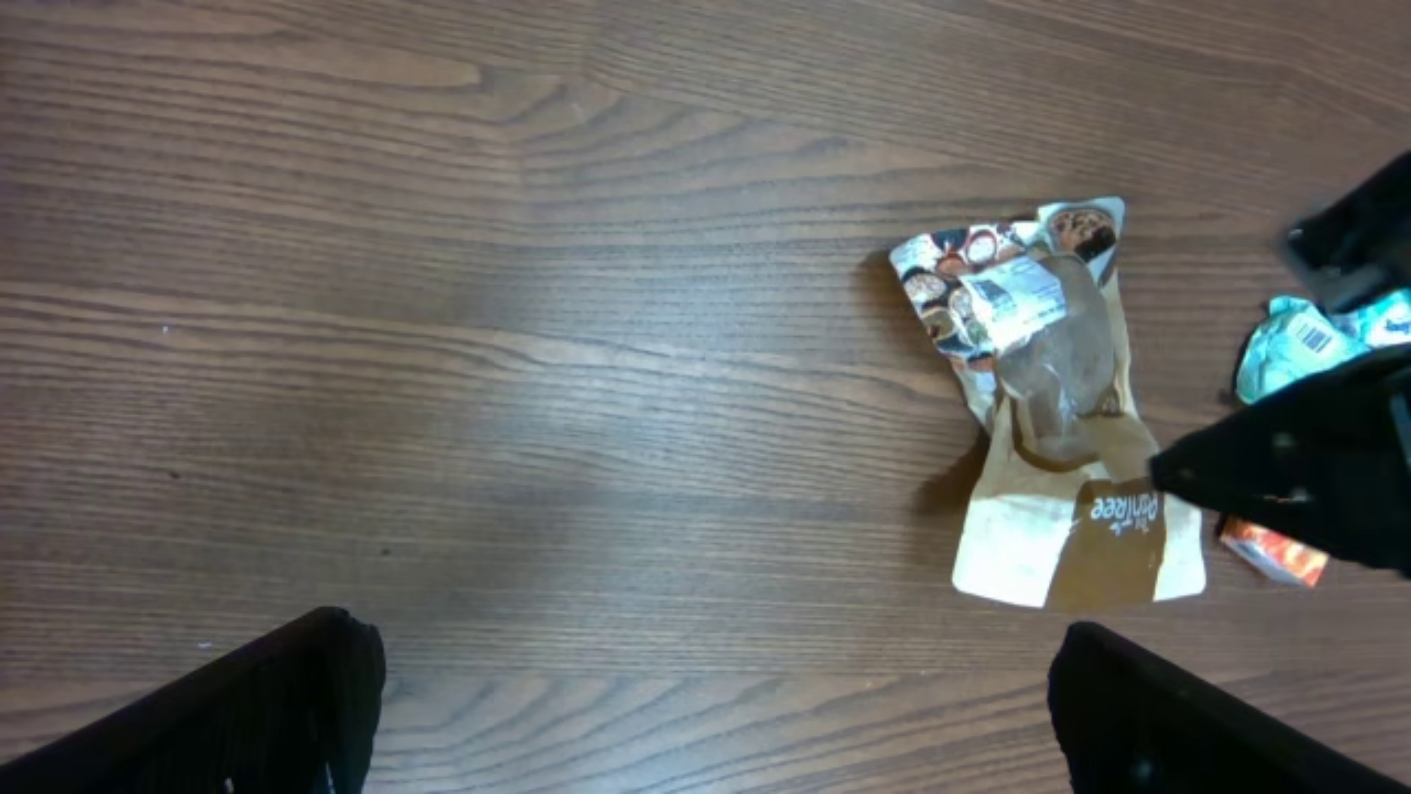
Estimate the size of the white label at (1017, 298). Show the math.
Real size ≈ 4.0 cm
Opposite edges: (1003, 265), (1033, 334)
Size in the image = √((1033 - 1003)² + (334 - 265)²) = 75 px
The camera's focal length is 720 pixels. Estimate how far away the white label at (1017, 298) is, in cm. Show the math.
Depth = focal length · real size / size in the image = 720 · 4.0 / 75 = 38.4 cm
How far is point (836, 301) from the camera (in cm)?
37.5
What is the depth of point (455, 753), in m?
0.33
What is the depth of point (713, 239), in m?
0.36
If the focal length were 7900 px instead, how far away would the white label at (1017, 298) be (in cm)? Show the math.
Depth = focal length · real size / size in the image = 7900 · 4.0 / 75 = 421.3 cm
